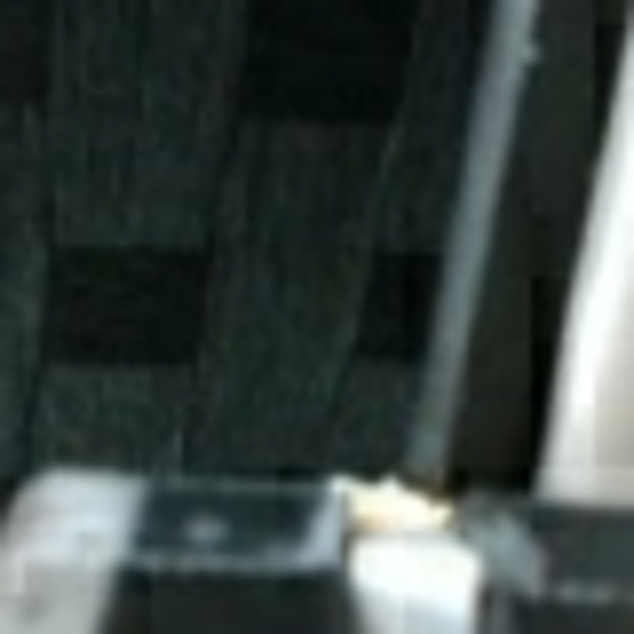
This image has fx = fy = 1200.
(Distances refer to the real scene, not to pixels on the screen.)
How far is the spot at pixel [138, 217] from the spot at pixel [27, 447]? 63 mm
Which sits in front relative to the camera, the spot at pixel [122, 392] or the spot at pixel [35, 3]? the spot at pixel [35, 3]
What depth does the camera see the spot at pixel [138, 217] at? 261 mm
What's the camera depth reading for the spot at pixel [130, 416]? 283 mm
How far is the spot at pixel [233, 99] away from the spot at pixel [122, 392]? 73 mm
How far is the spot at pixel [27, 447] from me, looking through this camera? 281 mm
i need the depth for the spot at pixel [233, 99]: 253 mm
